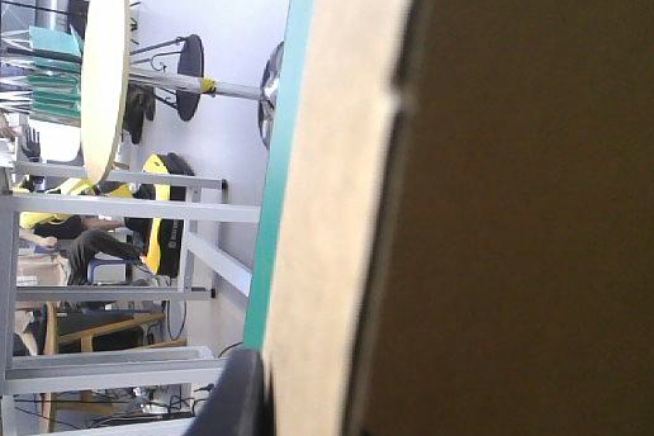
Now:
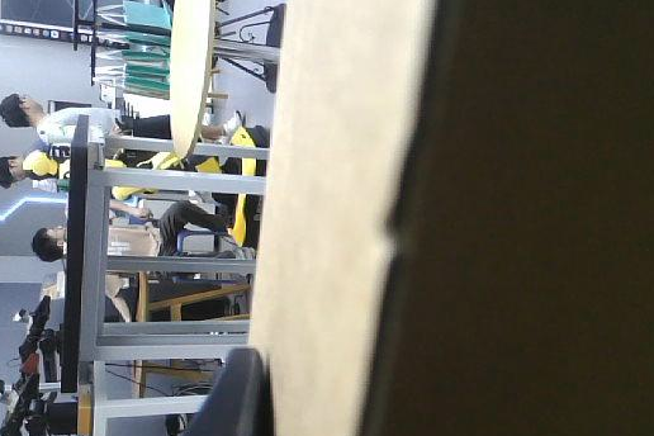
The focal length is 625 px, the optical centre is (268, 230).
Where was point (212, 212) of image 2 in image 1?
[123, 240]
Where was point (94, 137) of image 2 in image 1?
[2, 161]
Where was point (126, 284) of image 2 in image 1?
[32, 319]
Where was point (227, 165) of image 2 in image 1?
[140, 191]
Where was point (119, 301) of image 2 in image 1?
[27, 335]
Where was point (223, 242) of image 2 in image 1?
[136, 271]
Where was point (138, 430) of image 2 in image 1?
out of view
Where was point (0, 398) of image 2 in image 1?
out of view
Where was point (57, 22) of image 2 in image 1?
out of view
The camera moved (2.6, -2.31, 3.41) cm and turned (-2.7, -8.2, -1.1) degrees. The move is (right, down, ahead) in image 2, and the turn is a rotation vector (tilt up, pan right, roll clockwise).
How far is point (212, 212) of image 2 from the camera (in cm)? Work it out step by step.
Same point in image 1: (123, 240)
Lens distortion: small
Corrected for the turn = (123, 240) rotated by (2.7, 8.2, 1.1) degrees = (215, 209)
Parallax in x = 215 − 212 = 3 px, too small to triangulate
Depth by eye ≈ 480.4 cm
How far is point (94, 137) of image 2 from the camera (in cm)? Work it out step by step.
Same point in image 1: (2, 161)
Lens distortion: small
Corrected for the turn = (2, 161) rotated by (2.7, 8.2, 1.1) degrees = (102, 131)
Parallax in x = 102 − 94 = 8 px, too small to triangulate
Depth by eye ≈ 224.5 cm
